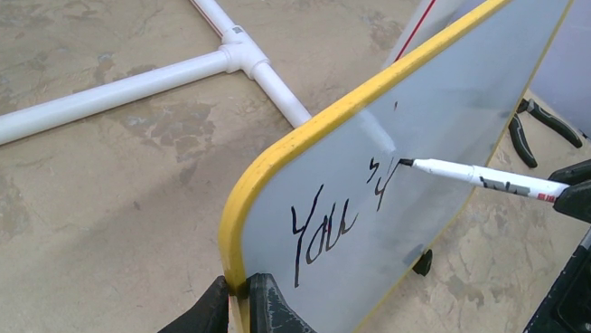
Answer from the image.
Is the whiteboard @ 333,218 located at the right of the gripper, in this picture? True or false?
true
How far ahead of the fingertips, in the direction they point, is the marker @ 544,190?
2.0 inches
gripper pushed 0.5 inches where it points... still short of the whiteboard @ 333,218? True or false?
true
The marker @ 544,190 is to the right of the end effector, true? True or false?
true
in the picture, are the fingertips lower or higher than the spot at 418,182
lower
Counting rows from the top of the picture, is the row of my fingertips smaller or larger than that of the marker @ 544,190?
larger
